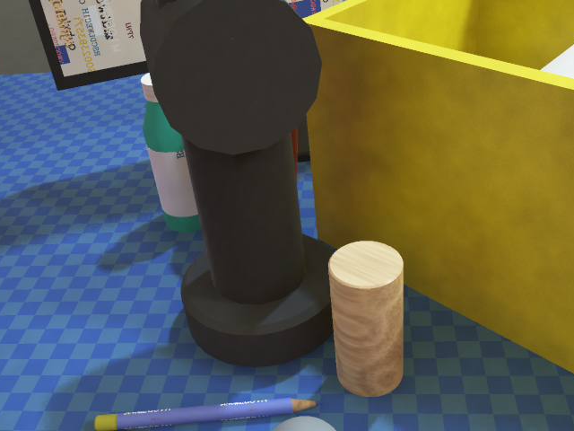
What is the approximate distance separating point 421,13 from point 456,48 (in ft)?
0.208

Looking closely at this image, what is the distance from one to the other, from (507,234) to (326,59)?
15.1 cm

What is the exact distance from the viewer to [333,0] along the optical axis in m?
0.613

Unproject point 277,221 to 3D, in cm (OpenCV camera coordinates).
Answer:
(-0.5, 0.3, 37.3)

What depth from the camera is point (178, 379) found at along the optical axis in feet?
1.329

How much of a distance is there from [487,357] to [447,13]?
262mm

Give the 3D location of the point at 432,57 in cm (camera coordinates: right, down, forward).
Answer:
(7.7, -8.4, 34.7)

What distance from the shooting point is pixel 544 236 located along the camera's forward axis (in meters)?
0.348

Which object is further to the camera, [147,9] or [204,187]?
[204,187]

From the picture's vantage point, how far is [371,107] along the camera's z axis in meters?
0.398

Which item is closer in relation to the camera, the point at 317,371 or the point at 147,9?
the point at 147,9

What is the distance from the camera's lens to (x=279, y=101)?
0.317m

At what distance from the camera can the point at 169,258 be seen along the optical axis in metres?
0.506

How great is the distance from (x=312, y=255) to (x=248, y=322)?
0.071 m

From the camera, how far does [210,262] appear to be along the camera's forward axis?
0.406 m

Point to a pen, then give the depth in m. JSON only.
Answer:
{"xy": [201, 414], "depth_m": 0.372}

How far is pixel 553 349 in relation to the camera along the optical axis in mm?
380

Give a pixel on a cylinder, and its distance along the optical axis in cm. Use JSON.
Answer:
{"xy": [368, 316], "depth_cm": 34.2}
